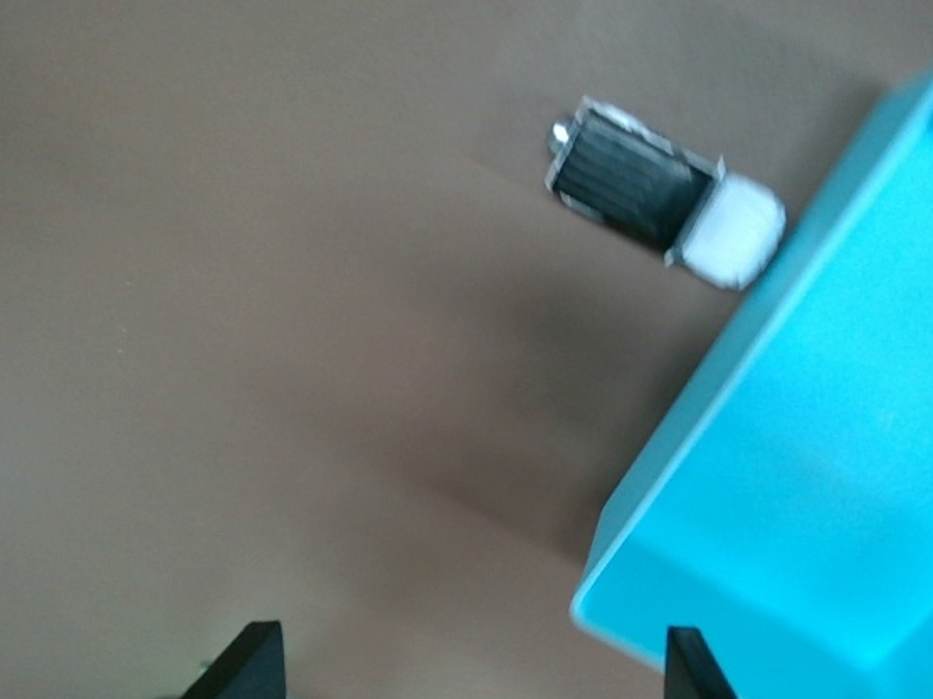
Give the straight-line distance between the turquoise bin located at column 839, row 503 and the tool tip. 323 millimetres
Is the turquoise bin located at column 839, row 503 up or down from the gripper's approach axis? down
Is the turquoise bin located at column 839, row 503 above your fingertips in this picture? yes
